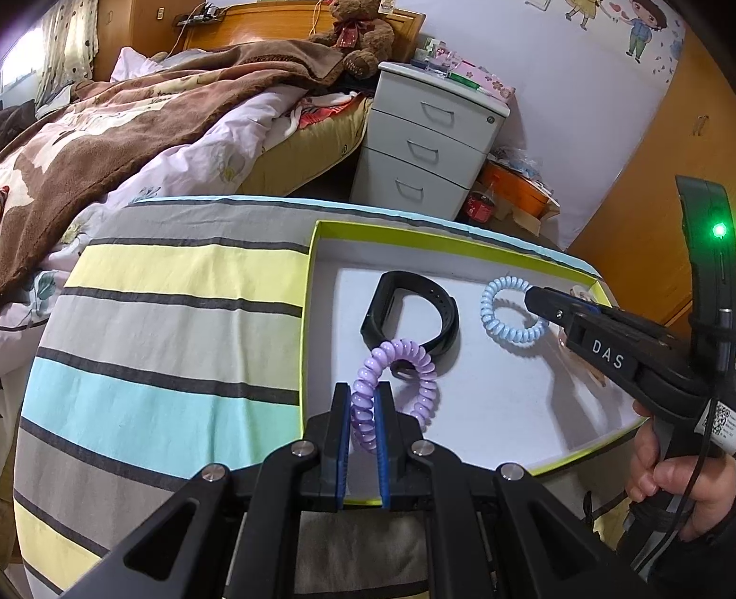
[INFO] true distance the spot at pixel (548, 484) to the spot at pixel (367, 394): 14.2 centimeters
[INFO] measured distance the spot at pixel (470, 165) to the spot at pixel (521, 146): 50.4 centimeters
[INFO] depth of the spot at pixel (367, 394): 11.4 centimeters
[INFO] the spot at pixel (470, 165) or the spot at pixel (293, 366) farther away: the spot at pixel (470, 165)
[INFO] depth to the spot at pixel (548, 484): 13.1 centimeters
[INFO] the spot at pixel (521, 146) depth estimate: 103.7 centimeters
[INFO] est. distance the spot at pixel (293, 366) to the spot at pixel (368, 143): 91.8 centimeters
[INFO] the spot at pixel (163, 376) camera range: 12.2 centimeters
